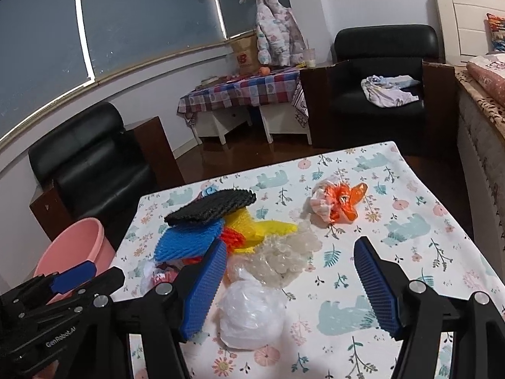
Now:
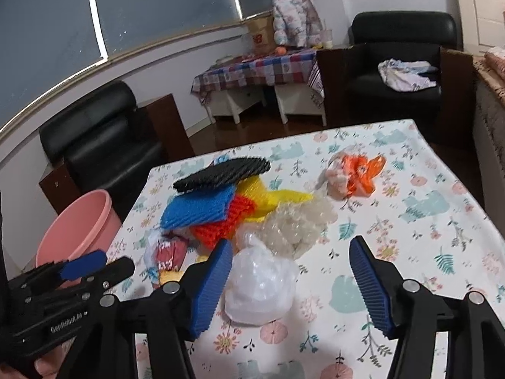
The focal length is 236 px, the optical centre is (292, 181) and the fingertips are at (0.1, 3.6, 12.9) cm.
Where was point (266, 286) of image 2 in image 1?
[257, 316]
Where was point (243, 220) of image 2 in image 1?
[233, 252]
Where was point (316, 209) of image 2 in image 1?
[301, 240]
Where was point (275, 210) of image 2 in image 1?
[262, 242]
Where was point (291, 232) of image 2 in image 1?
[278, 263]
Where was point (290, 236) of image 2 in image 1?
[277, 266]
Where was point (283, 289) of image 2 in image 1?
[273, 318]
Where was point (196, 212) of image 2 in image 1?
[188, 246]
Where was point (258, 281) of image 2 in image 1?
[250, 312]
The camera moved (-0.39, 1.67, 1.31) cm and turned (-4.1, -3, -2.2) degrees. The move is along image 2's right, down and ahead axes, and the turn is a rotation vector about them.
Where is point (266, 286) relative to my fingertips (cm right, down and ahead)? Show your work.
Same point in image 1: (257, 316)
Lens distortion: too large to triangulate
Depth by eye ≈ 14.9 cm
Right of the camera ≈ -1.7 cm
Down from the camera ≈ 7.2 cm
From the fingertips = (right, down, depth) - fingertips = (-1.7, 7.2, 14.9) - (0.1, 3.6, 12.9) = (-1.8, 3.6, 2.0) cm
Would closing now pinch that exact spot? no
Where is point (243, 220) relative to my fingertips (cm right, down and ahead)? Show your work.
Same point in image 1: (233, 252)
Lens distortion: too large to triangulate
Depth by eye ≈ 22.9 cm
Right of the camera = (x - centre x) · depth / focal length = (243 - 292) · 22.9 / 236 = -4.8 cm
Down from the camera = (y - centre y) · depth / focal length = (220 - 181) · 22.9 / 236 = 3.8 cm
From the fingertips = (right, down, depth) - fingertips = (-4.8, 3.8, 22.9) - (0.1, 3.6, 12.9) = (-4.9, 0.2, 10.0) cm
Would closing now pinch that exact spot? no
